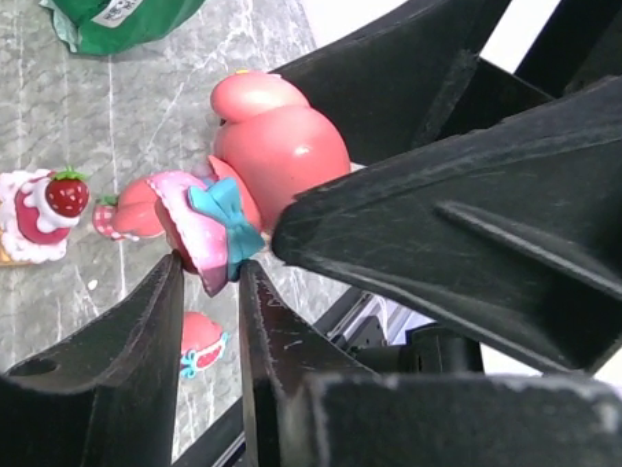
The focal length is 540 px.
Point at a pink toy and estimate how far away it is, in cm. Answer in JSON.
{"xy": [203, 339], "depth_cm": 33.9}
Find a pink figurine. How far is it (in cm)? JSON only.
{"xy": [278, 150], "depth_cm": 14.2}
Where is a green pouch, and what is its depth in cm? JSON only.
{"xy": [113, 2], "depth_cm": 34.7}
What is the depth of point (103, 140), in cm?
38.9
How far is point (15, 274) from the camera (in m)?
0.308
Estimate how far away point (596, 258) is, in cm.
11.7
